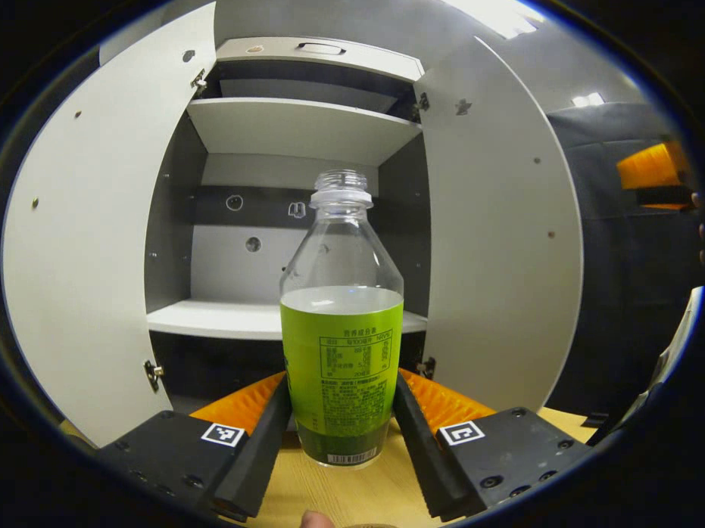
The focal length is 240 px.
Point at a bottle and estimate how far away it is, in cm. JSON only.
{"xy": [340, 284], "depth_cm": 9.9}
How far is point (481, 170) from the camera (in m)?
0.290
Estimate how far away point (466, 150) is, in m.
0.313
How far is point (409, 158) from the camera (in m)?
0.512
